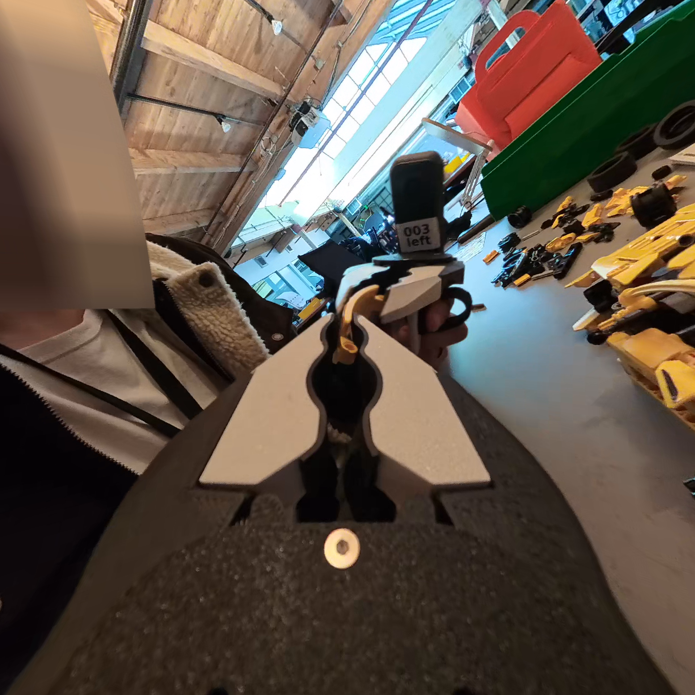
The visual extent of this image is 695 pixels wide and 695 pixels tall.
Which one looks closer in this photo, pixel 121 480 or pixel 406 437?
pixel 406 437

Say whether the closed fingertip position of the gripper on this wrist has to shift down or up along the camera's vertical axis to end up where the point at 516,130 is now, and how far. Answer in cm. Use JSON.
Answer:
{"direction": "up", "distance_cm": 62.3}

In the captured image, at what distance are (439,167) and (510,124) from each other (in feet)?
2.955

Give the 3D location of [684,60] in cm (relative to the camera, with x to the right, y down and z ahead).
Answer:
(41.4, -35.3, 35.9)

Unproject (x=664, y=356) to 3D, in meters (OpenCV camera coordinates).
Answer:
(0.132, 0.004, 0.121)

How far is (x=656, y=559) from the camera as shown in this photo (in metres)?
0.109

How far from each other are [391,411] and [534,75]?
115.7 cm

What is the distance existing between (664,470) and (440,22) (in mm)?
7287

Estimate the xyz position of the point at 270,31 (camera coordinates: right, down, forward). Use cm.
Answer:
(-91.3, -373.5, 344.5)

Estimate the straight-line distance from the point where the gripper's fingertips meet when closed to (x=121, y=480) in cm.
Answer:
19.5

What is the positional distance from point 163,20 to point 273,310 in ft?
12.702

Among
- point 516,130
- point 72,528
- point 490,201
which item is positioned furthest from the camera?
point 516,130

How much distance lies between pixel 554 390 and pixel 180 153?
501.9 centimetres

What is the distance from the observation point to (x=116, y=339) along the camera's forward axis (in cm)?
26.4

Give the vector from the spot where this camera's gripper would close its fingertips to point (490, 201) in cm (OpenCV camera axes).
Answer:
(25.1, -24.0, 35.8)

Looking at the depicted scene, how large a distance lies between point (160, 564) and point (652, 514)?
0.568 feet

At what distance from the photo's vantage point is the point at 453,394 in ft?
0.286

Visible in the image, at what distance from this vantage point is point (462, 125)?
1083 mm

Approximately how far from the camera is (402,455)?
0.069m

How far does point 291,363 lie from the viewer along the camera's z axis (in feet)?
0.329

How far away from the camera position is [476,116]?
89.6cm

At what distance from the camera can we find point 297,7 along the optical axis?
3440 mm

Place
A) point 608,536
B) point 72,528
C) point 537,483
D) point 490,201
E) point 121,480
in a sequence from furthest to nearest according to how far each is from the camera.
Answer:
1. point 490,201
2. point 121,480
3. point 72,528
4. point 608,536
5. point 537,483

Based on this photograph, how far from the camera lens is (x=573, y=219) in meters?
0.377

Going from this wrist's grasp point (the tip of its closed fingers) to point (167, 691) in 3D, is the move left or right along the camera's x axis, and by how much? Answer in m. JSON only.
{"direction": "left", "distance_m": 0.022}

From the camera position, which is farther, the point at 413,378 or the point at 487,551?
the point at 413,378
